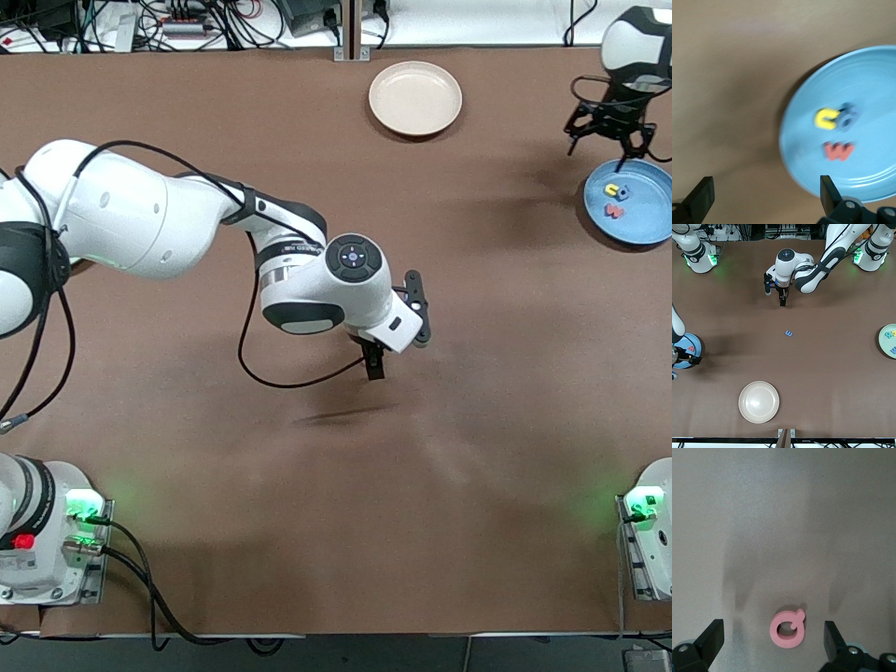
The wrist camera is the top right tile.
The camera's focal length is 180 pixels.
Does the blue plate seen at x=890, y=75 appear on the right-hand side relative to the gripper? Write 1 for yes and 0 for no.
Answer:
1
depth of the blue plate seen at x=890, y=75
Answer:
About 19.4 centimeters.
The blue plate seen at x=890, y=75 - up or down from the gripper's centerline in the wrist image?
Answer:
Up.
